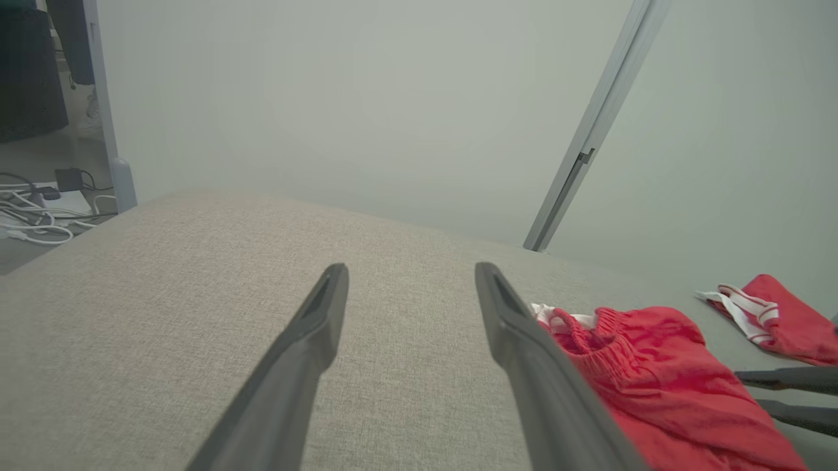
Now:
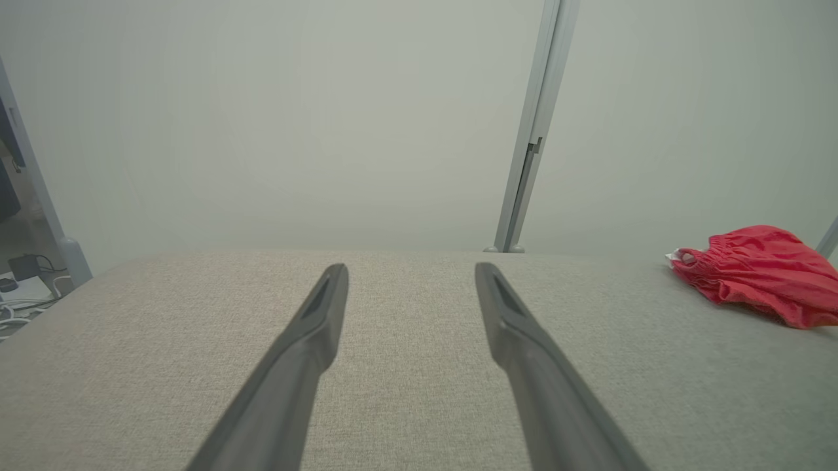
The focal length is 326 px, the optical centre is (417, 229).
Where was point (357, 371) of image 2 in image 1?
[410, 327]
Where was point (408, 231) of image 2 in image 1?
[443, 215]
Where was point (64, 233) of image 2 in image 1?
[119, 153]
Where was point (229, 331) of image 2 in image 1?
[291, 268]
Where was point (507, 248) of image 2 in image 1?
[533, 251]
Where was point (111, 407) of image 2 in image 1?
[186, 314]
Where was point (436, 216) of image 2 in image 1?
[472, 206]
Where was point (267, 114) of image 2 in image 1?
[334, 75]
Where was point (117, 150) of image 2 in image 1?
[186, 83]
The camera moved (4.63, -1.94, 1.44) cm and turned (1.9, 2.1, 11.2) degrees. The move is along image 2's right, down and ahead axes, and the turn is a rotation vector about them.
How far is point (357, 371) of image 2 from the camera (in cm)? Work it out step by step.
Same point in image 1: (410, 327)
Lens distortion: small
Corrected for the turn = (410, 327) rotated by (-1.9, -2.1, -11.2) degrees = (418, 340)
Disparity in x = 418 - 357 = 61 px
Pixels from centre = 418 - 417 = 1 px
Depth = (focal length × move right - pixels from centre × move ahead) / disparity = (326 × 4.63 - 1 × 1.44) / 61 = (1509.38 - 1.44) / 61 = 1507.94 / 61 = 24.7 cm
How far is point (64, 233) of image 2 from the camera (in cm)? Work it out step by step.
Same point in image 1: (119, 153)
Lens distortion: too large to triangulate
Estimated depth ≈ 61.3 cm
